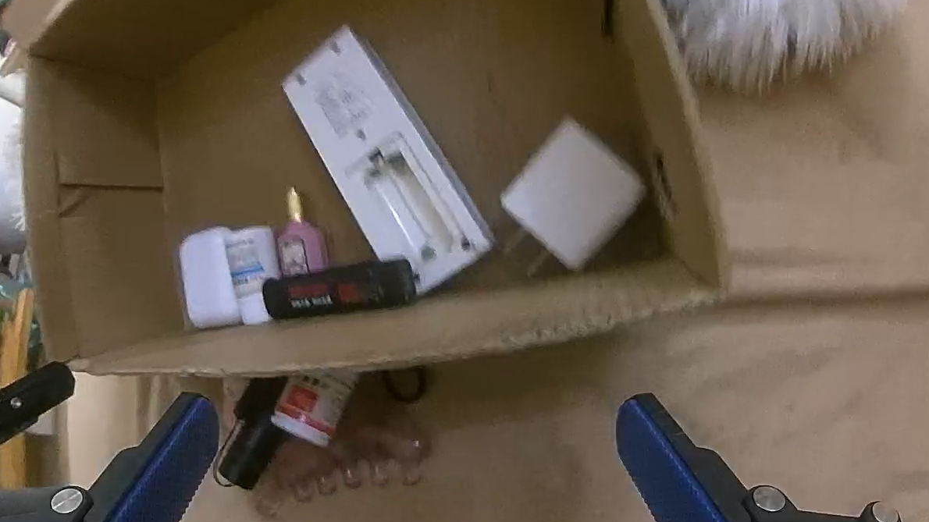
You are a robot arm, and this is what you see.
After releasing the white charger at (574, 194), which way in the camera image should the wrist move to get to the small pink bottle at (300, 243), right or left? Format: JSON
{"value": "left"}
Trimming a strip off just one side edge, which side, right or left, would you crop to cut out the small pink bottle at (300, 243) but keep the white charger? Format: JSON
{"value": "left"}
